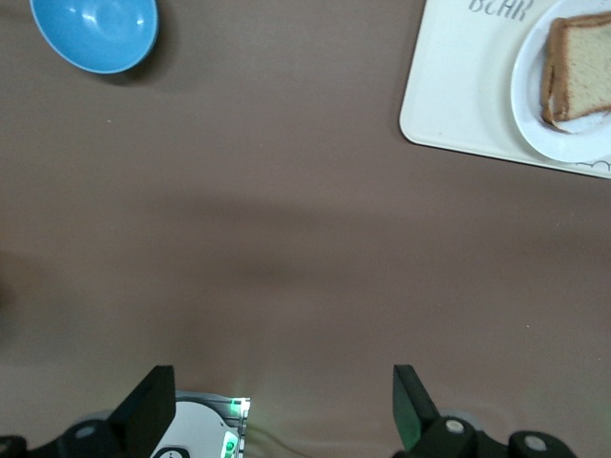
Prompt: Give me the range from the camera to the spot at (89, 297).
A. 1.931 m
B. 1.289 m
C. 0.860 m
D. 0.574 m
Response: D. 0.574 m

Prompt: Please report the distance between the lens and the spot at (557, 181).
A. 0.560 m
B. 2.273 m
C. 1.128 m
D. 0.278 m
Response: A. 0.560 m

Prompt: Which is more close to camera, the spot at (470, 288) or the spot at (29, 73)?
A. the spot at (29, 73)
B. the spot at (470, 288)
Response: A. the spot at (29, 73)

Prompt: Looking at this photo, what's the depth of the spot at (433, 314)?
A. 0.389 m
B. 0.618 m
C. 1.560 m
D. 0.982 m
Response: B. 0.618 m

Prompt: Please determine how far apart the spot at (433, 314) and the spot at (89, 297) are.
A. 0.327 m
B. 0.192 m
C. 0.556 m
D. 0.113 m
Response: C. 0.556 m

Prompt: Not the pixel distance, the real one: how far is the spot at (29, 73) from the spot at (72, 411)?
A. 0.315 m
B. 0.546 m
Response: B. 0.546 m

